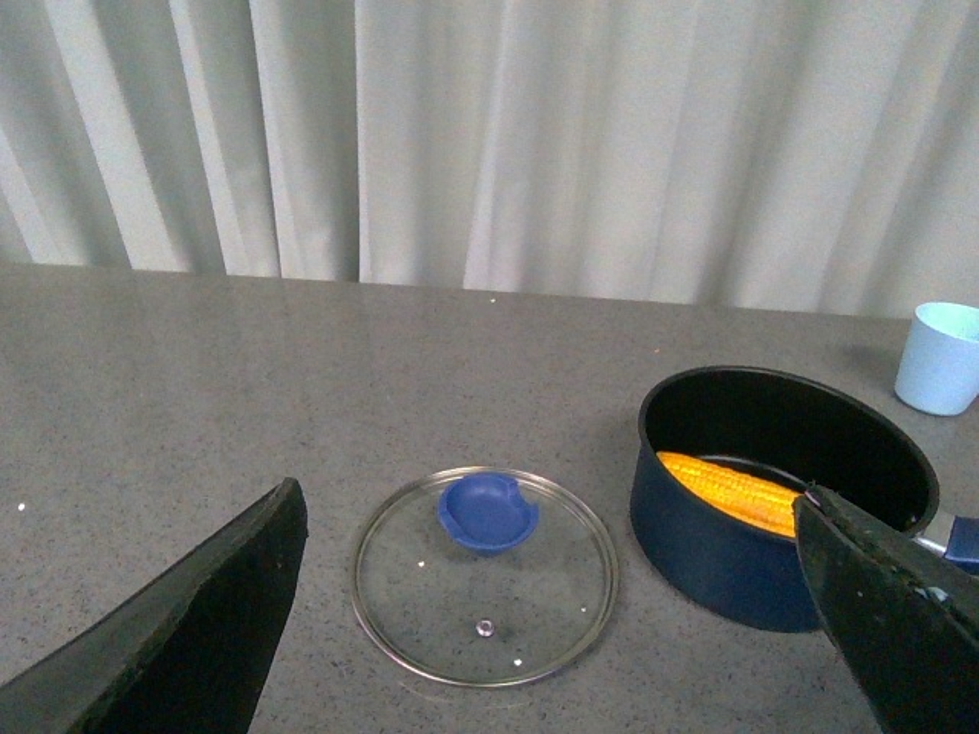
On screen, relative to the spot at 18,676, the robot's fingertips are higher.
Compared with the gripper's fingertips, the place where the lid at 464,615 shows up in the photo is lower.
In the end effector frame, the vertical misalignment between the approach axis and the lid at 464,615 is 23.2 centimeters down.
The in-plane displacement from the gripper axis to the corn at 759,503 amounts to 16.2 centimeters right and 19.1 centimeters down.
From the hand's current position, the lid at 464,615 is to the left.
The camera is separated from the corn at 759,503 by 38.1 centimeters.
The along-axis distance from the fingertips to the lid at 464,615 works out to 16.3 centimeters.
